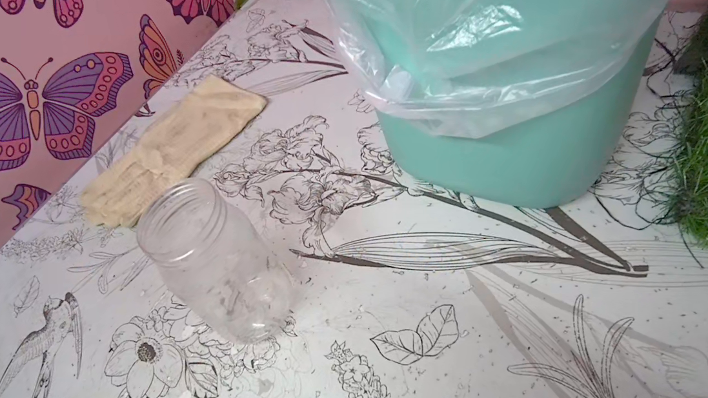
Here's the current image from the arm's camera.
Q: Could you tell me whether the jar would fit into a gap 0.15 m wide? Return a boolean.
A: true
Q: What would the jar measure tip to tip?
A: 0.135 m
Q: Tell me: the beige glove or the teal bin at [539, 163], which is nearer the camera?
A: the teal bin
Q: I'm wondering how far the teal bin at [539, 163] is from the beige glove at [217, 109].
A: 0.412 m
